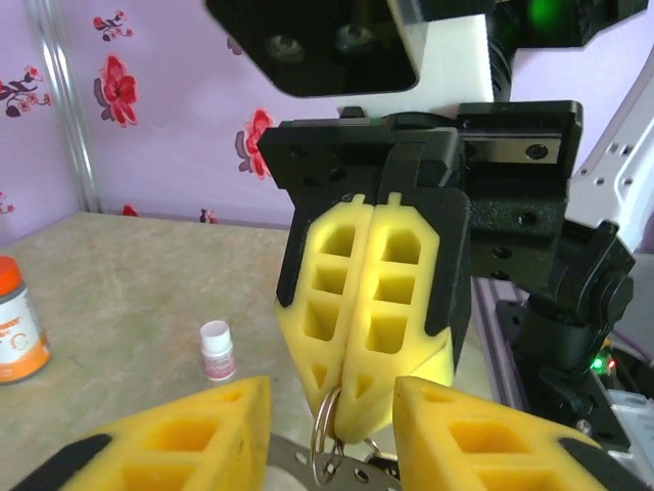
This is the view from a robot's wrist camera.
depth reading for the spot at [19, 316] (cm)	35
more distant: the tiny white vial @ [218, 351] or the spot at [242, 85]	spot at [242, 85]
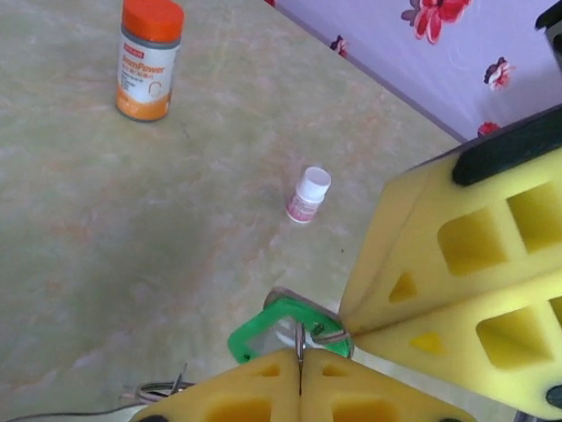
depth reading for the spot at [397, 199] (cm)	9
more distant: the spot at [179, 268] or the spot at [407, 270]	spot at [179, 268]
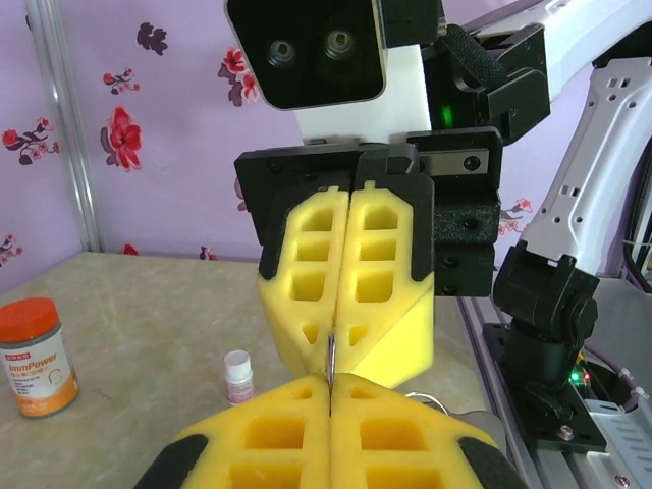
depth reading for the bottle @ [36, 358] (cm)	37
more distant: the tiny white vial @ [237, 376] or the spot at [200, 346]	spot at [200, 346]
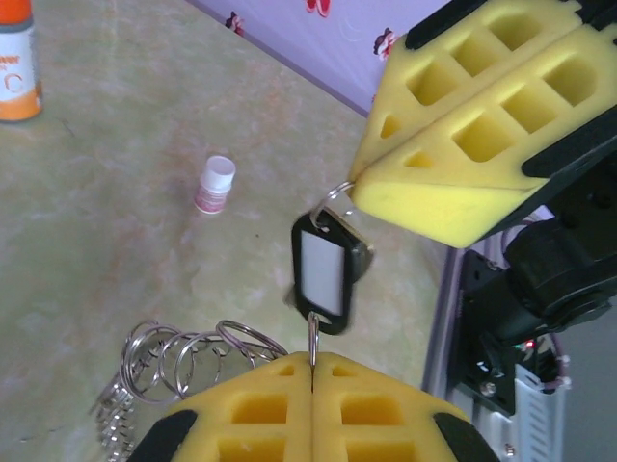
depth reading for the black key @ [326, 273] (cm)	10
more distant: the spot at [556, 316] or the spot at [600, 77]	spot at [556, 316]
